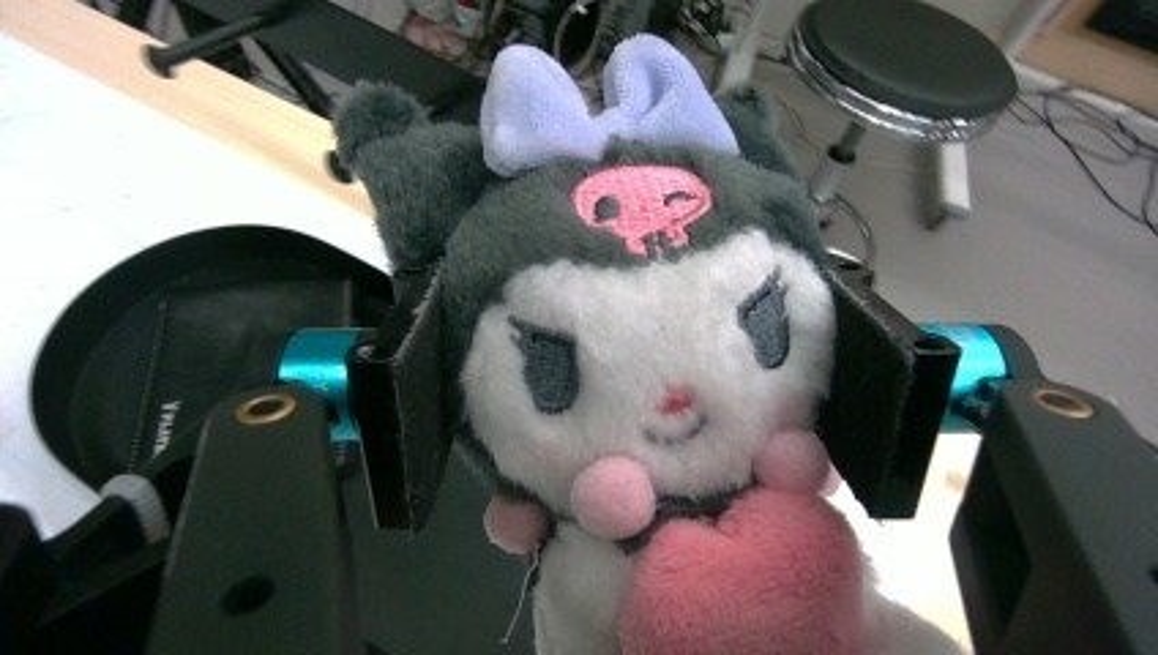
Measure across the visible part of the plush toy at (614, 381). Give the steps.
Actual size: about 6.1 cm
Edges: (457, 432), (832, 311)
Apparent size = sqrt((832 - 457)^2 + (432 - 311)^2) = 394 px
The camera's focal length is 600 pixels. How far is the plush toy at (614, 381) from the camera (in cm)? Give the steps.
Distance from the camera = focal length * actual size / apparent size = 600 * 6.1 / 394 = 9.3 cm
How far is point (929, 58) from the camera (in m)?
0.828
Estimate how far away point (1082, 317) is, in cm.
131.5
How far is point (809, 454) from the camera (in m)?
0.087
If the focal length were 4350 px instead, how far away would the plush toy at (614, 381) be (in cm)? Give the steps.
Distance from the camera = focal length * actual size / apparent size = 4350 * 6.1 / 394 = 67.3 cm
